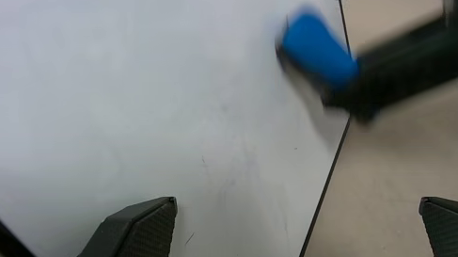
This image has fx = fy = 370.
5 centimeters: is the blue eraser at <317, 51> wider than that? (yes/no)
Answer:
No.
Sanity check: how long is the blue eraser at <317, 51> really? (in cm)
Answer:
3.9
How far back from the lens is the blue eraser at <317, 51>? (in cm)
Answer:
16.6
